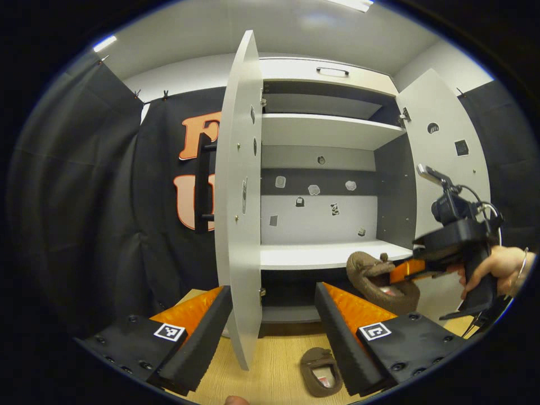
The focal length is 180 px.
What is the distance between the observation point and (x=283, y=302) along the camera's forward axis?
49.3 centimetres

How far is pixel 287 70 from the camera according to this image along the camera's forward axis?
0.44 m

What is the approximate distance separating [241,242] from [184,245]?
760 mm

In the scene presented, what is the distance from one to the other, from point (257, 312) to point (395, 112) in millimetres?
803

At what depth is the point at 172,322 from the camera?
74 millimetres

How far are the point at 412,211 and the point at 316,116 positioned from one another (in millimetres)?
439

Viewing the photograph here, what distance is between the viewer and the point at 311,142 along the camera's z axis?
0.66 meters

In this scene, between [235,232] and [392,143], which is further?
[392,143]

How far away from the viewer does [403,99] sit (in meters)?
0.37

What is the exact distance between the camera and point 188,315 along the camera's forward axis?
0.09 m

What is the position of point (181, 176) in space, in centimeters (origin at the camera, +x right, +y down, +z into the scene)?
(-44.5, -14.7, 82.3)

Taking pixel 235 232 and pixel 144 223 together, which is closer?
pixel 235 232

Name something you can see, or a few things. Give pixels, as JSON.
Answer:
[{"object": "held shoe", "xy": [381, 280]}, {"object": "wooden floor", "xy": [274, 365]}]

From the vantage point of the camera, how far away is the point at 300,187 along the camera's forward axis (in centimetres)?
69.9

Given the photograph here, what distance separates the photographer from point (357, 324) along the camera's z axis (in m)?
0.07

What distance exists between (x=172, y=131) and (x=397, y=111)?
110.2cm

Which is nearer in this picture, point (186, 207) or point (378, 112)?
point (378, 112)

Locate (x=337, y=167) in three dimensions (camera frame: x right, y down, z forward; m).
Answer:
(0.278, -0.165, 0.690)
